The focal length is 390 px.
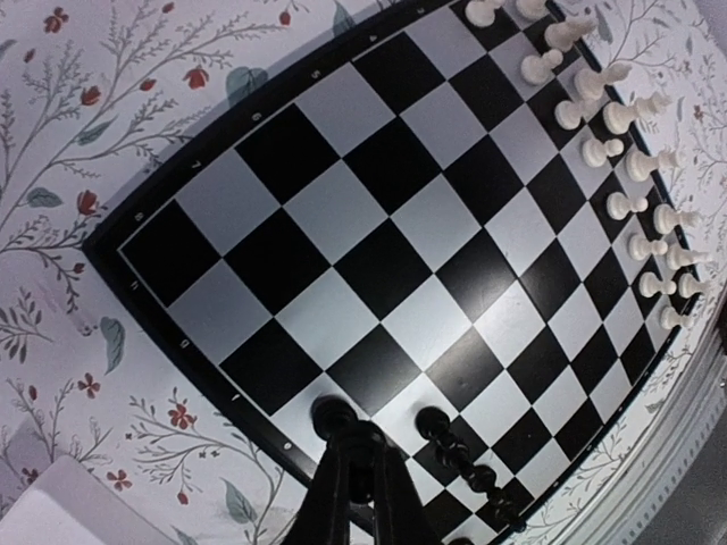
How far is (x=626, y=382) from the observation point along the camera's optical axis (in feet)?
0.663

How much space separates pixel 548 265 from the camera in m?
0.180

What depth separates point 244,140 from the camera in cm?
14.7

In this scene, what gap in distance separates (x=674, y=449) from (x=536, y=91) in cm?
33.2

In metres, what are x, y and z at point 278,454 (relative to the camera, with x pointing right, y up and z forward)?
(-0.036, -0.084, 0.156)

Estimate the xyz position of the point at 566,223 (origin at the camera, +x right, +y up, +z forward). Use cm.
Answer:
(10.7, 2.3, 18.1)

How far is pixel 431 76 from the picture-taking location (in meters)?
0.162

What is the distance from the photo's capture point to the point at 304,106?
15.1 cm

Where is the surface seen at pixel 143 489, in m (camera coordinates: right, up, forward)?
(-0.114, -0.117, 0.159)

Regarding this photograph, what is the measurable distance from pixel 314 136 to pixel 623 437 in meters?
0.295

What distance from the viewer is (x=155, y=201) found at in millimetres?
140

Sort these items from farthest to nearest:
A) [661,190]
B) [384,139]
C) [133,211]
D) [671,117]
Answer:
1. [671,117]
2. [661,190]
3. [384,139]
4. [133,211]

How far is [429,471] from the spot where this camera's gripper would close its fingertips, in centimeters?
10.0

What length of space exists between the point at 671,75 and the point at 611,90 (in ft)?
0.406

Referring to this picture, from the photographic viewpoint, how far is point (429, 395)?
6.69 inches

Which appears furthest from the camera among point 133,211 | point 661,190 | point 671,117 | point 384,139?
point 671,117

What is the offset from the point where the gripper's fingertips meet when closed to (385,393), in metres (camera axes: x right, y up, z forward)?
(0.011, -0.004, 0.071)

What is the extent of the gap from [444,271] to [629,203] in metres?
0.117

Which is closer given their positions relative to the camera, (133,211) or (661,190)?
(133,211)

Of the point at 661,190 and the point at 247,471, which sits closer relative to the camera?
the point at 247,471

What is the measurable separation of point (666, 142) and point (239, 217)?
302mm

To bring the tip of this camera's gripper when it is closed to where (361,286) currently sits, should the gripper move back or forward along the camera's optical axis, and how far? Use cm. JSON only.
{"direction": "forward", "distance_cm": 6.6}

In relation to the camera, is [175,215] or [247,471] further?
[247,471]

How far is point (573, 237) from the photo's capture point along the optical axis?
183 mm

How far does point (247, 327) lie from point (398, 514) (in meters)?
0.105

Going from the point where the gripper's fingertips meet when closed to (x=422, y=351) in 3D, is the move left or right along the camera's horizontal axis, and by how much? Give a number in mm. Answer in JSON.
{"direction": "right", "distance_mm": 27}

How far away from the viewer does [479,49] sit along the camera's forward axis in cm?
16.6
